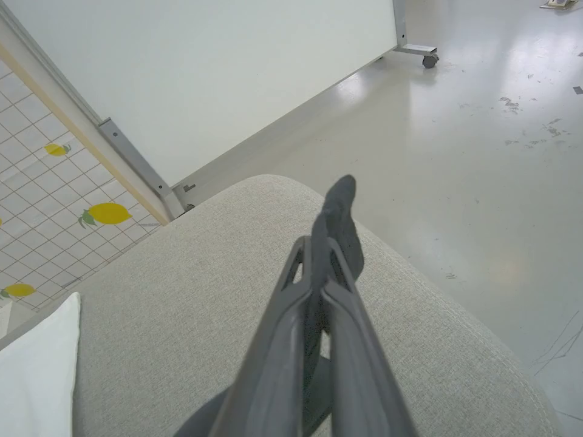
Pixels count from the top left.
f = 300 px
Please estimate how far the white wheeled partition located at [220, 73] lies from the spot at [495, 247]. Round it. -> 95 centimeters
Depth-wise, the spot at [144, 283] or the white wheeled partition located at [220, 73]: which comes first? -> The spot at [144, 283]
Of the spot at [495, 247] and the spot at [497, 59], which sits deeper in the scene? -> The spot at [497, 59]
